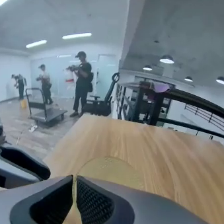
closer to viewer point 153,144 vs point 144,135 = point 153,144
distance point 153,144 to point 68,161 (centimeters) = 36.7
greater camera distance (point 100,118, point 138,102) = point 138,102
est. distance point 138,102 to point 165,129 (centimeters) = 27.2
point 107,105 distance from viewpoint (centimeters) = 214.9
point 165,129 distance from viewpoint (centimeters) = 66.4
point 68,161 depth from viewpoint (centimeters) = 24.4
